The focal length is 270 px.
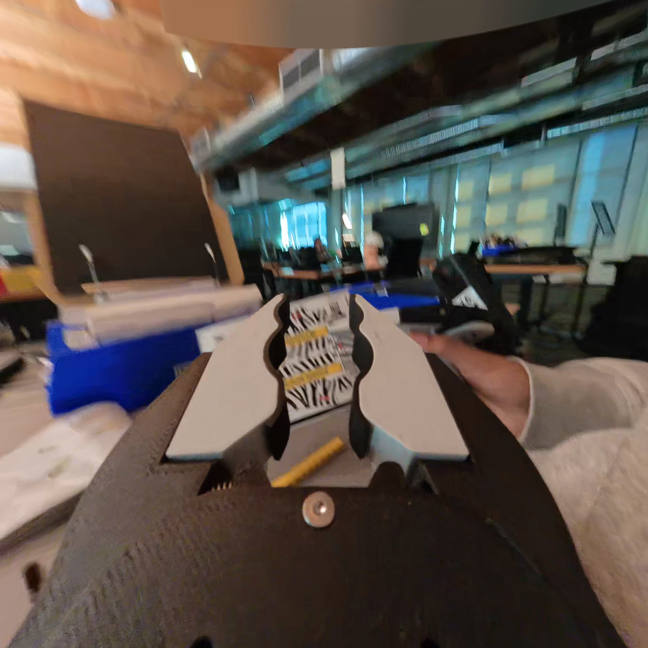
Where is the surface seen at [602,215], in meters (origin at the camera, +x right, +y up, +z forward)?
(2.334, 0.907, 2.281)

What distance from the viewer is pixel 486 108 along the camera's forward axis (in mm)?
3950

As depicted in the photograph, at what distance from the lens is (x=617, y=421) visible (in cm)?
19.1

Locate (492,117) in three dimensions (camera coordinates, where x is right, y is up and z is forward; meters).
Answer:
(2.619, 3.212, 4.224)

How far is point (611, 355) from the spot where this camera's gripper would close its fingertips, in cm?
235.7

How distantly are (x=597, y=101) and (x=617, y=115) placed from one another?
844 mm

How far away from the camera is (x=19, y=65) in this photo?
3.185 meters

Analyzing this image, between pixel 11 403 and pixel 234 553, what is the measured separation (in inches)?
22.58

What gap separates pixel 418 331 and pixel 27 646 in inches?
9.92

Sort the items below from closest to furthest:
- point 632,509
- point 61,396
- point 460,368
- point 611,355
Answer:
point 632,509 → point 460,368 → point 61,396 → point 611,355

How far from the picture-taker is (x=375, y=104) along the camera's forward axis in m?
4.341

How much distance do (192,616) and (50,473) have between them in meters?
0.317

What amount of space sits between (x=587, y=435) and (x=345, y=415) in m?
0.225

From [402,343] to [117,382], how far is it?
38.6cm

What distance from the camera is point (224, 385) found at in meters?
0.081

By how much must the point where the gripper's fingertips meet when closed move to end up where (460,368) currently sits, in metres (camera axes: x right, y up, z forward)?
(0.120, -0.054, 0.086)

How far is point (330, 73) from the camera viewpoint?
265.5 centimetres

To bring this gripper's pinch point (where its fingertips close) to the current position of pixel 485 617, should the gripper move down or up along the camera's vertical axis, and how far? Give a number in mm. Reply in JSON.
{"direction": "down", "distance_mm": 56}

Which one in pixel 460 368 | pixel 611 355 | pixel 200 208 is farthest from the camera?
pixel 611 355

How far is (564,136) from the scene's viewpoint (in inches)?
187.05

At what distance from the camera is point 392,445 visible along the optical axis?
6.6cm

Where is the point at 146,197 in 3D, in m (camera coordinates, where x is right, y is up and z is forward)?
(-0.371, 0.263, 0.568)

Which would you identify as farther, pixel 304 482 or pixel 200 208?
pixel 200 208

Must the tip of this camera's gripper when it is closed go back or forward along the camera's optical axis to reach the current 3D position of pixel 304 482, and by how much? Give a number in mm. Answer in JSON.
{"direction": "forward", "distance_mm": 91}

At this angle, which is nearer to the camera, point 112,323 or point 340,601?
point 340,601

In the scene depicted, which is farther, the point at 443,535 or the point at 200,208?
the point at 200,208

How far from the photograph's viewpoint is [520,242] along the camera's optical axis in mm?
2278
